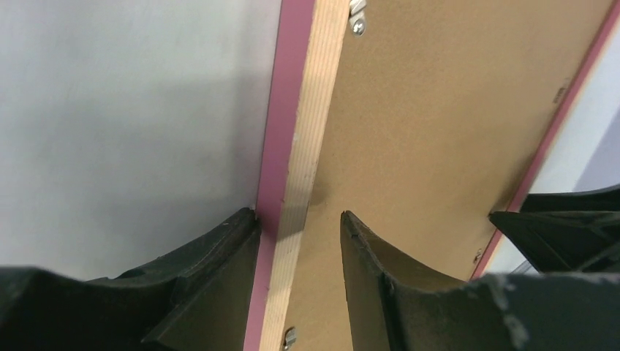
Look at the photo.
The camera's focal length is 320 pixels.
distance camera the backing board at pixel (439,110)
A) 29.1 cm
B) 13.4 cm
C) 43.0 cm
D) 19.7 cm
D) 19.7 cm
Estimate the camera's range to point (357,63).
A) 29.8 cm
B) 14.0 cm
B) 14.0 cm
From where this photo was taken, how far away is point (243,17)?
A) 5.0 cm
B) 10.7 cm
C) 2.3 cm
B) 10.7 cm
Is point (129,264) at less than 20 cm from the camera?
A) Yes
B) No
A) Yes
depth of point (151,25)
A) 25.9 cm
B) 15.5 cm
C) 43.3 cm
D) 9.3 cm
D) 9.3 cm
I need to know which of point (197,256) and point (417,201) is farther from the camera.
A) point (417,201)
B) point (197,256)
A) point (417,201)
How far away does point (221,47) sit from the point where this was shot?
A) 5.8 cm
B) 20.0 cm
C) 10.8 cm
C) 10.8 cm
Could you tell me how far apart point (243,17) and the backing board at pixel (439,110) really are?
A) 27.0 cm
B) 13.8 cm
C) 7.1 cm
B) 13.8 cm
